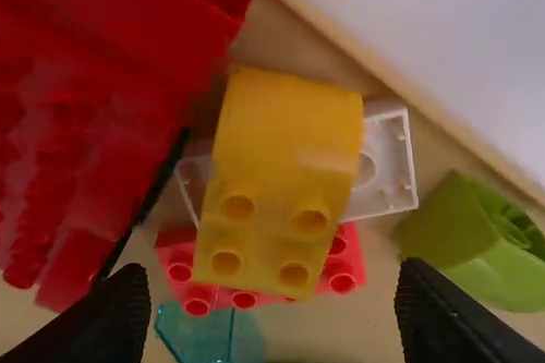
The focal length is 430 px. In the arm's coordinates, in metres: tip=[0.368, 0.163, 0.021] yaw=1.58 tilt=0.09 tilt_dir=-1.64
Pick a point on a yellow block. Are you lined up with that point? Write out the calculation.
Yellow block: pixel (286, 154)
Where the gripper would land: (276, 260)
Offset right in the image ≈ 0.002 m
Offset up in the image ≈ 0.028 m
Image right, in the arm's axes = (cos(yaw), sin(yaw)) = (cos(1.58), sin(1.58)) = (-0.009, 1.000)
Image up, in the arm's axes = (-sin(yaw), cos(yaw)) = (-1.000, -0.009)
Move = offset right · image right + offset up · image up = 0.002 · (-0.009, 1.000) + 0.028 · (-1.000, -0.009) = (-0.028, 0.002) m
New position = tip + move = (0.368, 0.163) + (-0.028, 0.002) = (0.340, 0.165) m
Distance to move = √((-0.028)² + 0.002²) = 0.028 m
Lined up (within 0.02 m)? 0.028 ≥ 0.02, so no
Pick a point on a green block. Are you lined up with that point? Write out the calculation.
Green block: pixel (472, 234)
Where the gripper would land: (276, 260)
Offset right in the image ≈ 0.050 m
Offset up in the image ≈ 0.000 m
Image right, in the arm's axes = (cos(yaw), sin(yaw)) = (cos(1.58), sin(1.58)) = (-0.009, 1.000)
Image up, in the arm's axes = (-sin(yaw), cos(yaw)) = (-1.000, -0.009)
Move = offset right · image right + offset up · image up = 0.050 · (-0.009, 1.000) + 0.000 · (-1.000, -0.009) = (0.000, 0.050) m
New position = tip + move = (0.368, 0.163) + (0.000, 0.050) = (0.368, 0.213) m
Distance to move = √(0.000² + 0.050²) = 0.050 m
Lined up (within 0.02 m)? 0.050 ≥ 0.02, so no
